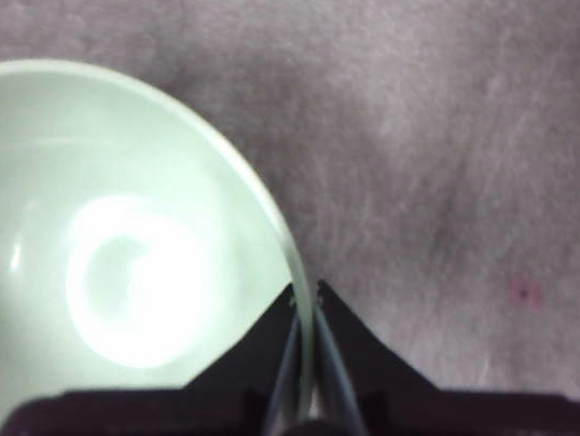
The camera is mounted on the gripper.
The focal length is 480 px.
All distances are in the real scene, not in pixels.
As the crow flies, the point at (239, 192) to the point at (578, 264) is 10.8 centimetres.
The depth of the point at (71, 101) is 13.4 centimetres.
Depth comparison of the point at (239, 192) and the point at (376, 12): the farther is the point at (376, 12).
